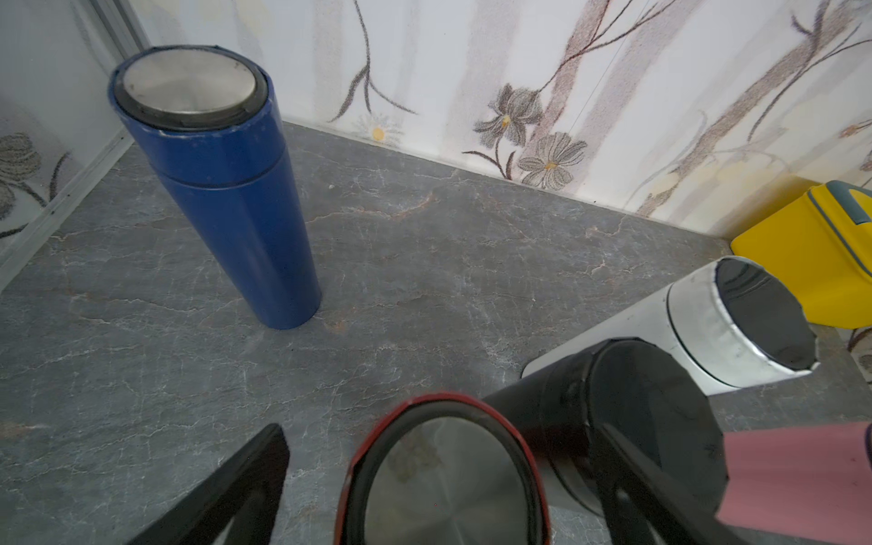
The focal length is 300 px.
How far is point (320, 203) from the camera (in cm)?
38.1
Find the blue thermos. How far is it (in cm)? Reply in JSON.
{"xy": [225, 189], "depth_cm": 14.9}
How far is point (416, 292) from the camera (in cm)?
35.7
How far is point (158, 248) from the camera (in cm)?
30.4
